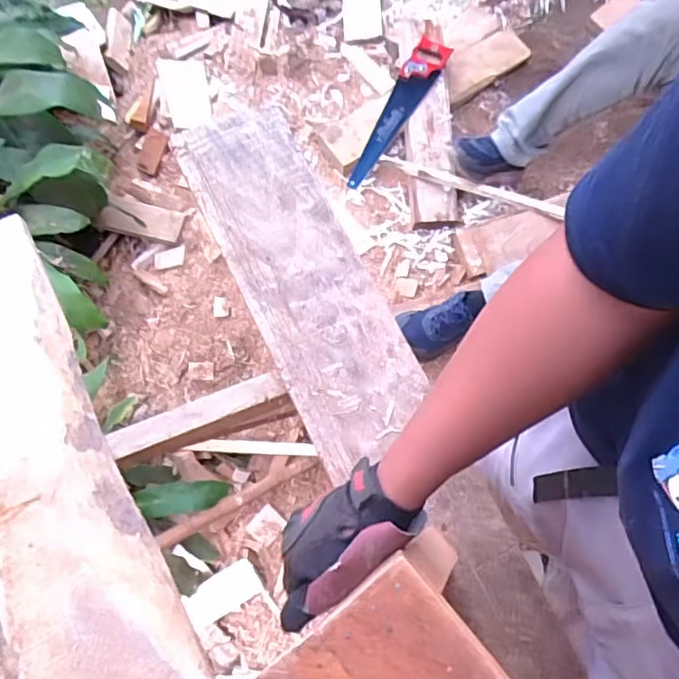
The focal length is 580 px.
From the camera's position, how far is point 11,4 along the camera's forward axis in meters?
1.562

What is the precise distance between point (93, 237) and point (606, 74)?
1.304 meters

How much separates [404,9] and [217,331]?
44.08 inches

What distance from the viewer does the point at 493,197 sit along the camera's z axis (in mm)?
1379

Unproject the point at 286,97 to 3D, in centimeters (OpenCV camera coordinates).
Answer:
(-15.4, -70.6, 168.6)

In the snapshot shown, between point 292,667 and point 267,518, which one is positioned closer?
point 292,667

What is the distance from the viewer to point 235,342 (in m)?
1.417

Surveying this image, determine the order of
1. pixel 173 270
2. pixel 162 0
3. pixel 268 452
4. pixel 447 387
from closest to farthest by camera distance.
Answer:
1. pixel 447 387
2. pixel 268 452
3. pixel 173 270
4. pixel 162 0

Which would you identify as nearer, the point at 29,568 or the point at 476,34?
the point at 29,568

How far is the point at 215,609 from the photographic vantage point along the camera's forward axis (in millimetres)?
1410

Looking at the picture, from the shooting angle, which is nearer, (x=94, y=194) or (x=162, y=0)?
(x=94, y=194)

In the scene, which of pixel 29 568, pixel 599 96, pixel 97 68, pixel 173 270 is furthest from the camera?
pixel 97 68

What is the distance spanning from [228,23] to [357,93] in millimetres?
570

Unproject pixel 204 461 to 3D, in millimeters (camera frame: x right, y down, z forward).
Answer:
(-328, 297, 1402)

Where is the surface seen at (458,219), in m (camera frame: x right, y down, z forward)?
(0.298, -0.301, 1.450)

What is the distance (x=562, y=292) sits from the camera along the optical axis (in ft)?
1.240

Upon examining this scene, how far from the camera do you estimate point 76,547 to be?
62.4 centimetres

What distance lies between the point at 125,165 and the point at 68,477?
1.285 metres

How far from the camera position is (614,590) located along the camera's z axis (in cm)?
47.2

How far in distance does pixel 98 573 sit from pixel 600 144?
153.1 centimetres

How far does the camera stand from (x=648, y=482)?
351 mm

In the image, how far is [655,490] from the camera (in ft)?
1.140

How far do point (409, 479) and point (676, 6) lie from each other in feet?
3.412
